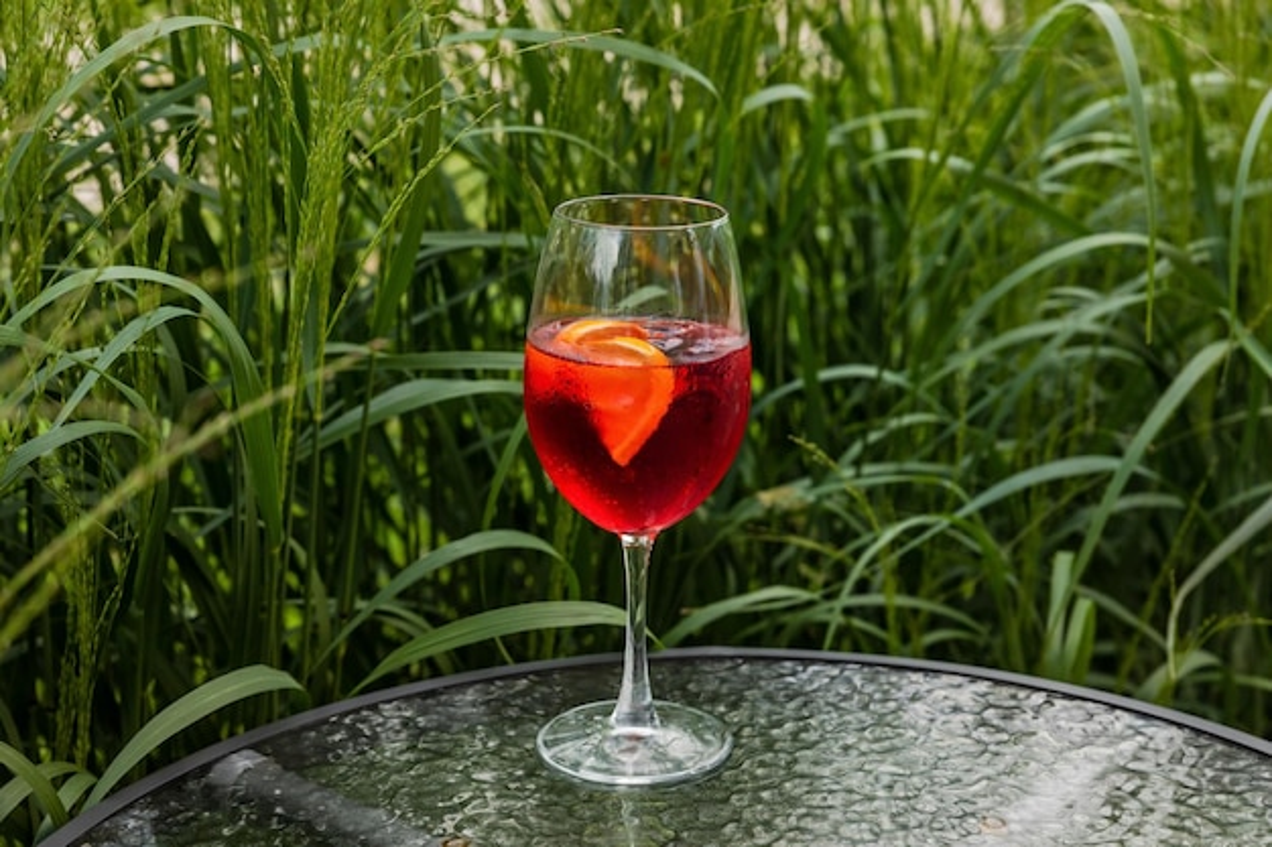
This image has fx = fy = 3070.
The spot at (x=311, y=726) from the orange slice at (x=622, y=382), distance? 191 millimeters
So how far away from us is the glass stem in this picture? 1169 millimeters
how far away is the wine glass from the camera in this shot 1127 millimeters
